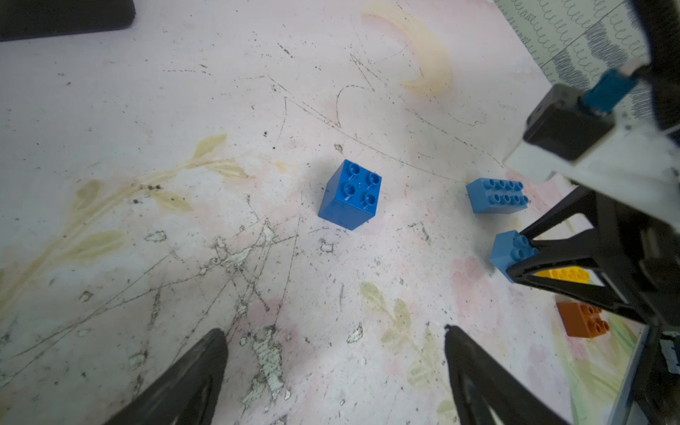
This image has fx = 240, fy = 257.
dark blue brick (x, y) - [349, 195]
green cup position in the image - not in frame
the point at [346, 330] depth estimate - 0.171 m
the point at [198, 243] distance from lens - 0.155 m
